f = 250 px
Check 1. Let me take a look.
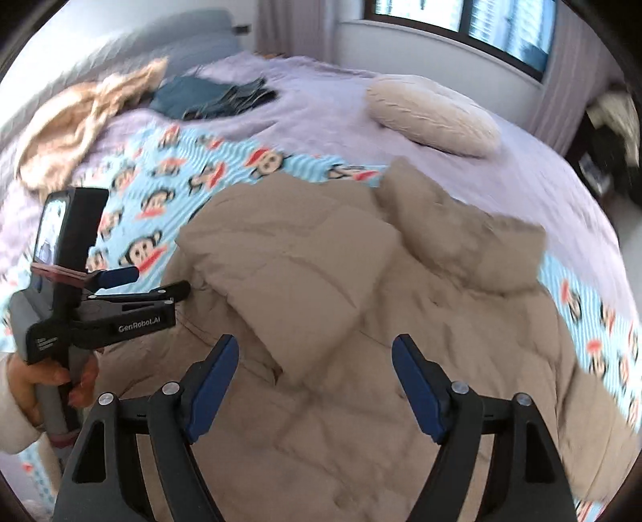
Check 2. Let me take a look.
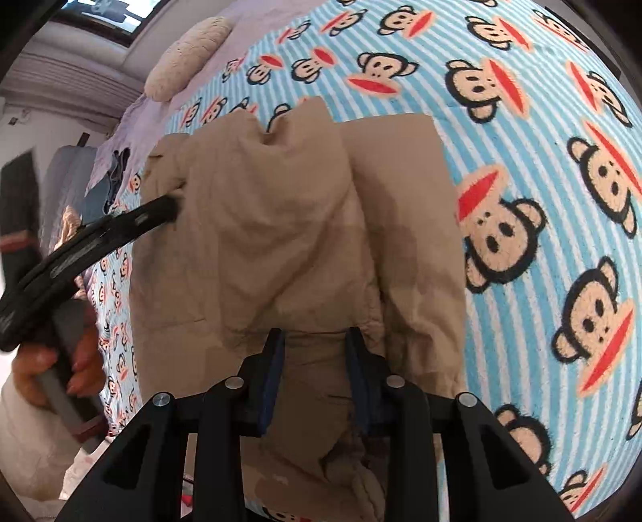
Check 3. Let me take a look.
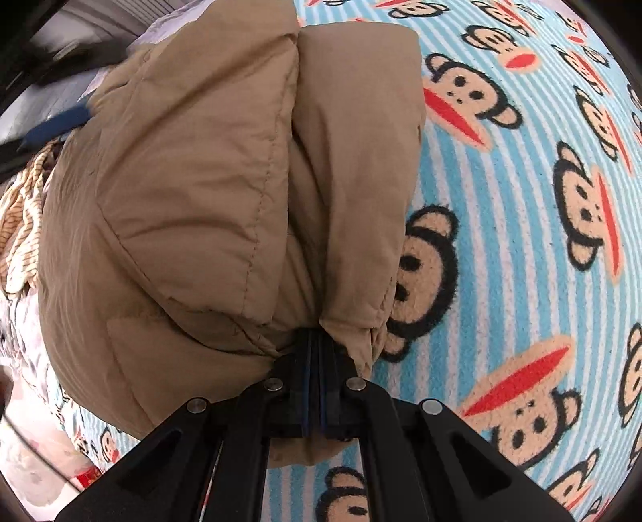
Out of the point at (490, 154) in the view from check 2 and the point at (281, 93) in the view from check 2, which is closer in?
The point at (490, 154) in the view from check 2
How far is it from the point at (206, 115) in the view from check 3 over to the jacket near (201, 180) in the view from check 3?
2.7 cm
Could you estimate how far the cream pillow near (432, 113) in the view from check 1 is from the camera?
41.2 cm
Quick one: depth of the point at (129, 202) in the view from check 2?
54.2 cm
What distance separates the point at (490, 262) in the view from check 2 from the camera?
13.2 cm
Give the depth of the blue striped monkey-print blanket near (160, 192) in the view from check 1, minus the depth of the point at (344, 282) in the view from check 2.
23.4 cm
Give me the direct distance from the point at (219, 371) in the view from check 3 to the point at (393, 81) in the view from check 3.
15.0 cm
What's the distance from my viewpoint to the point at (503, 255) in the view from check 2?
12.7 cm
